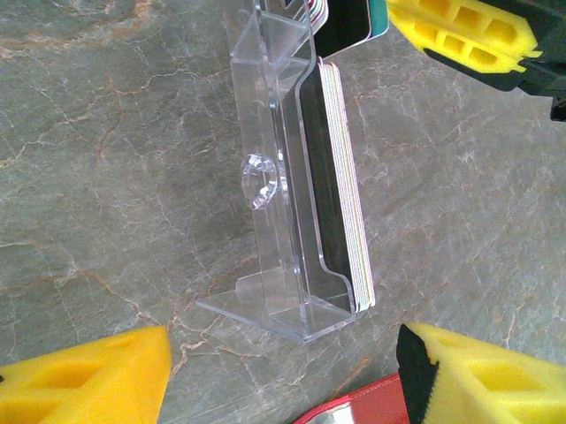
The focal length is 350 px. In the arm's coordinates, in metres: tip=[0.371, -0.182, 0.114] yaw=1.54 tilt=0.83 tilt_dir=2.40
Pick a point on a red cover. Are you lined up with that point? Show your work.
Red cover: at (378, 404)
Where the gripper would land if lowered straight down: (170, 305)
Offset right in the picture ≈ 0.135 m
Offset up in the picture ≈ -0.073 m
Picture right, in the arm's axes = (cos(yaw), sin(yaw)) = (cos(1.54), sin(1.54)) = (0.031, 1.000)
Picture up, in the arm's axes = (-sin(yaw), cos(yaw)) = (-1.000, 0.031)
Move = offset right × picture right + offset up × picture up = 0.135 × (0.031, 1.000) + (-0.073) × (-1.000, 0.031) = (0.077, 0.133) m
Goal = tip + move = (0.371, -0.182) + (0.077, 0.133) = (0.448, -0.049) m
Distance to move = √(0.077² + 0.133²) = 0.154 m
Lined up (within 0.02 m)? 0.154 ≥ 0.02, so no
